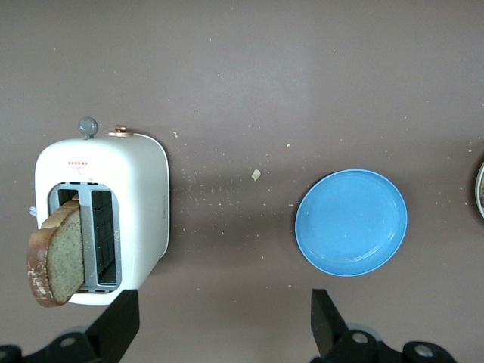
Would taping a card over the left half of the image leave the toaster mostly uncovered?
no
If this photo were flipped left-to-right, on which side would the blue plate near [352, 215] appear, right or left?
left
